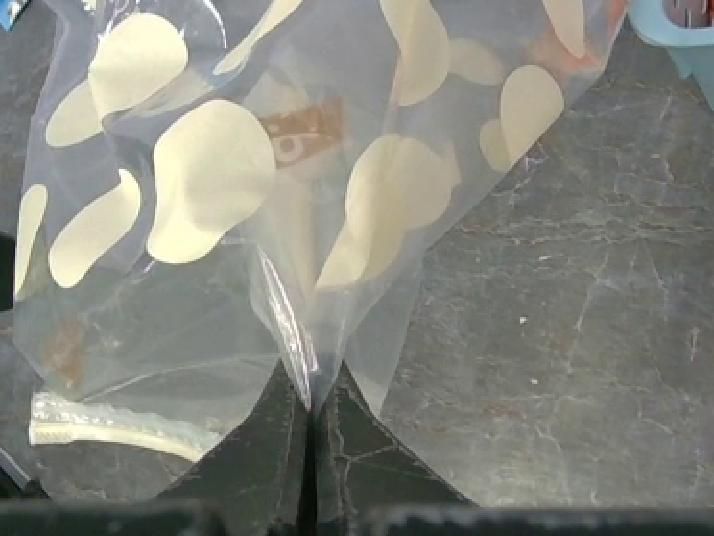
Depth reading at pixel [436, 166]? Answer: It's roughly 15.2 centimeters from the lens.
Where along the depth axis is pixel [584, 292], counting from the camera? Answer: Depth: 30.3 centimeters.
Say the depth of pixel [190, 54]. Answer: Somewhere near 15.9 centimeters.
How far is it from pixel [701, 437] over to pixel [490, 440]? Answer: It's about 7.9 centimeters.
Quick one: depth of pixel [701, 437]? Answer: Roughly 27.1 centimeters from the viewpoint.
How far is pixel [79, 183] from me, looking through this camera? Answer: The depth is 16.6 centimeters.
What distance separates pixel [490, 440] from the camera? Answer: About 31.0 centimeters from the camera.
